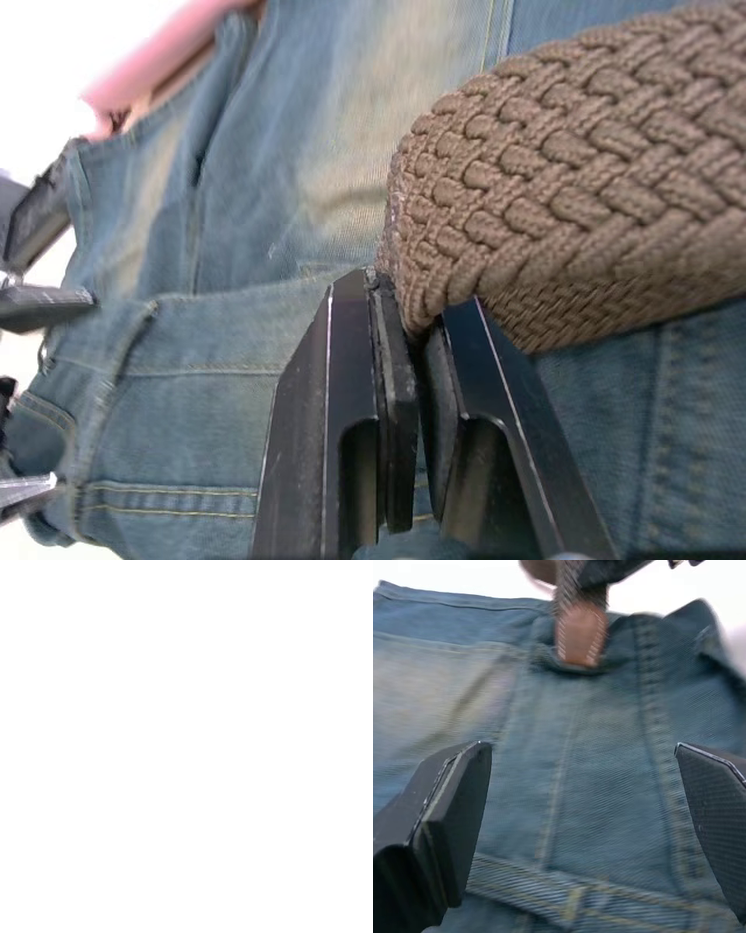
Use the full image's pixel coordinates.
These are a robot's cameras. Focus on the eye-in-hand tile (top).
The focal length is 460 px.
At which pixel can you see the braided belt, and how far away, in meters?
(582, 244), 0.059 meters

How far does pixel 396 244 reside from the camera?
0.07 meters

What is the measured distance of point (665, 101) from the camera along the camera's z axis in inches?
2.44

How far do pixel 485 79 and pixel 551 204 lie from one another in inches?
0.98

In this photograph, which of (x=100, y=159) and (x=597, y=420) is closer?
(x=597, y=420)

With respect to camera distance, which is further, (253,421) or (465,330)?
(253,421)

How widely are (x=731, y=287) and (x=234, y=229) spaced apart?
0.734 feet

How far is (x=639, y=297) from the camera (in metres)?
0.10

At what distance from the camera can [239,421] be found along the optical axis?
0.18 meters

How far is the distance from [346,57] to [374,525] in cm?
25.0

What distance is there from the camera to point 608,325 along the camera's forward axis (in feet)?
0.36

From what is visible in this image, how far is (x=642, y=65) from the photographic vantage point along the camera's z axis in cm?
6.4

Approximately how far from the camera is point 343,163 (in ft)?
0.74

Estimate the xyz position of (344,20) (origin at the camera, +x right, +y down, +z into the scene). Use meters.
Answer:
(-0.016, -0.151, 0.269)

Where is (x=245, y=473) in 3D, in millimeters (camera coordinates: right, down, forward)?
(-46, 72, 165)

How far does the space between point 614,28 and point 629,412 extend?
0.278 ft

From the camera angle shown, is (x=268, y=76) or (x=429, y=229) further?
(x=268, y=76)

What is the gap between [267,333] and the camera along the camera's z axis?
0.19 m
